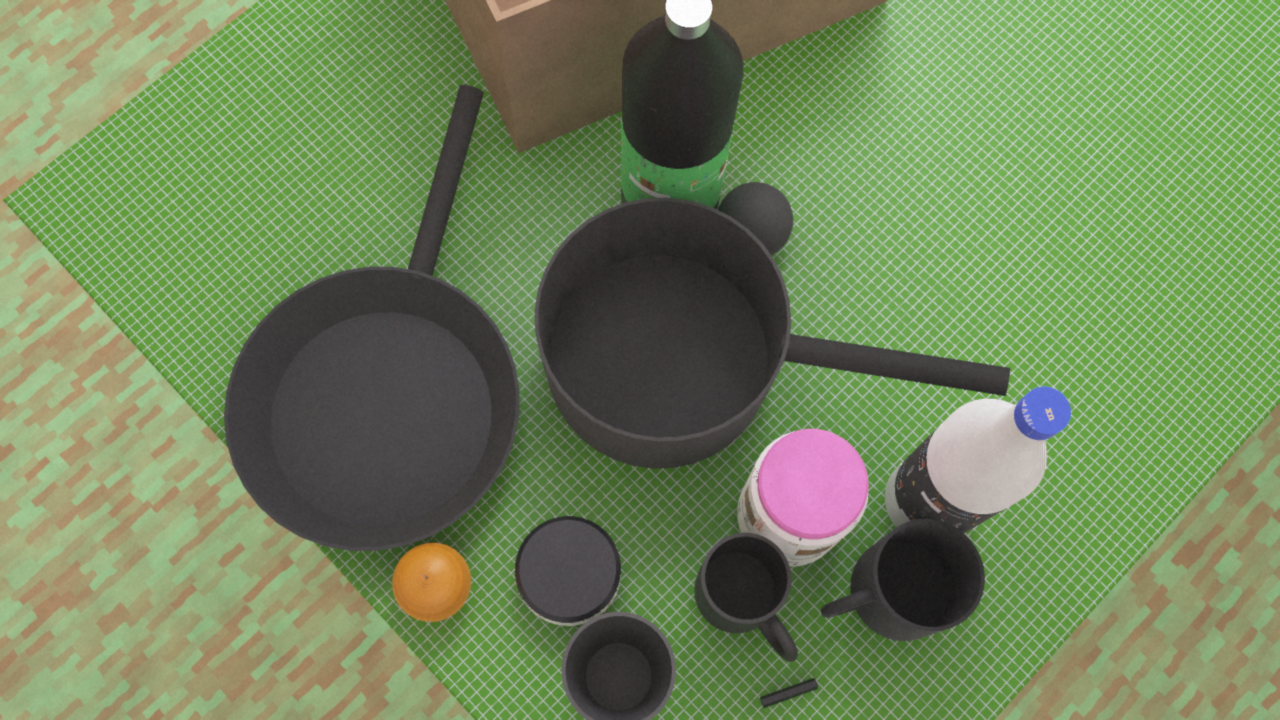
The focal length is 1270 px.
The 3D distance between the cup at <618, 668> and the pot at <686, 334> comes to twenty-nine centimetres.
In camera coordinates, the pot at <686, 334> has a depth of one hundred ten centimetres.
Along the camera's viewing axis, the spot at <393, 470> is one hundred six centimetres out.
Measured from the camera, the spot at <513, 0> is one hundred nineteen centimetres away.
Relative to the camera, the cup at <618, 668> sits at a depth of one hundred one centimetres.
